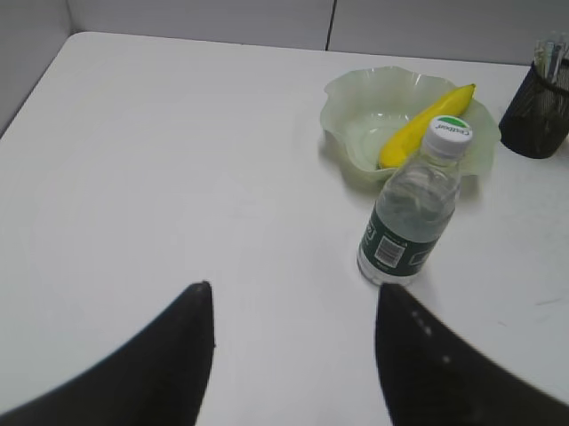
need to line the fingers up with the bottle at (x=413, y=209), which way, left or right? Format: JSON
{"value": "right"}
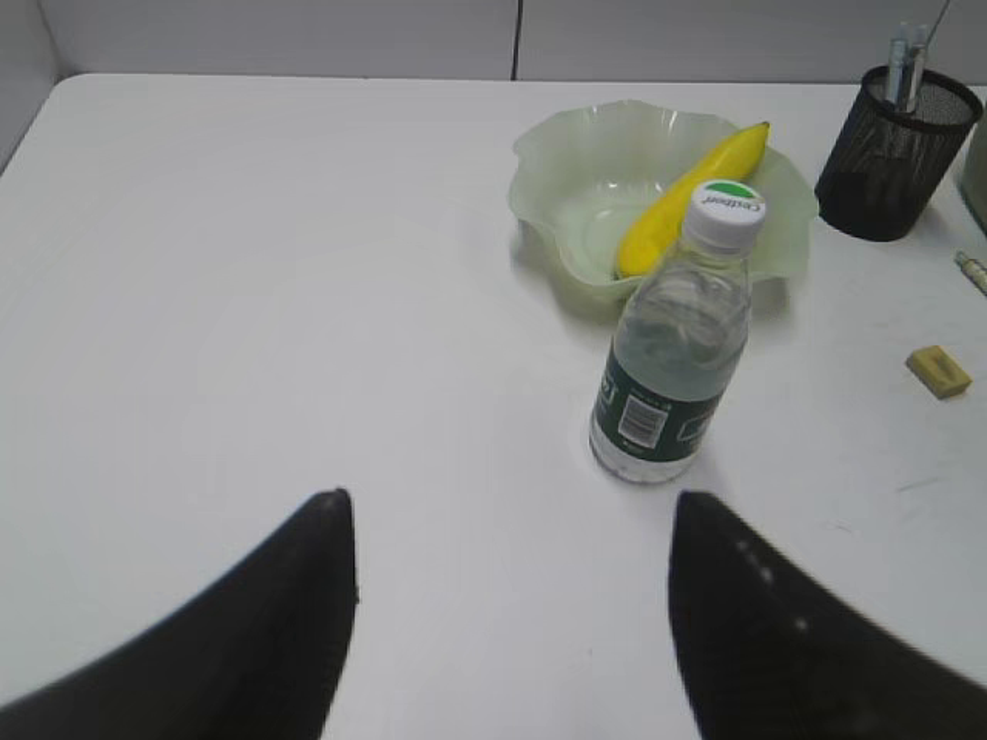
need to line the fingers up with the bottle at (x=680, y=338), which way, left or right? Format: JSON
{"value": "right"}
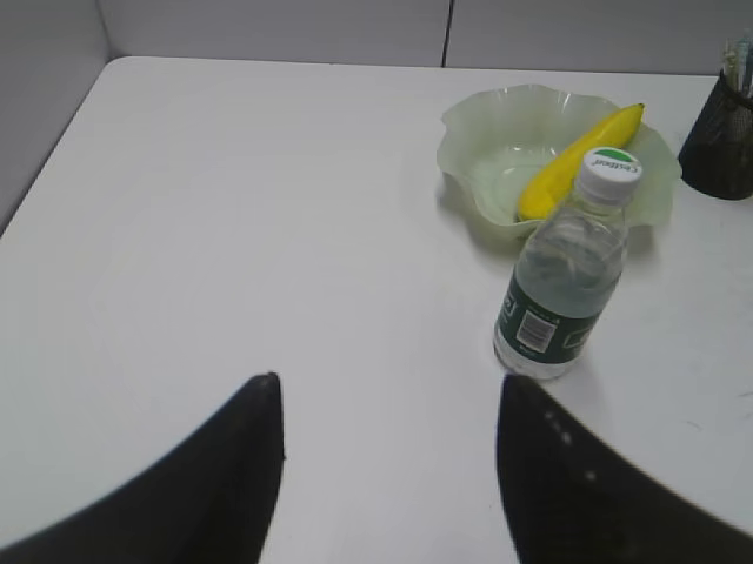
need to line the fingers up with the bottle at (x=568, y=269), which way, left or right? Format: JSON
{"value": "right"}
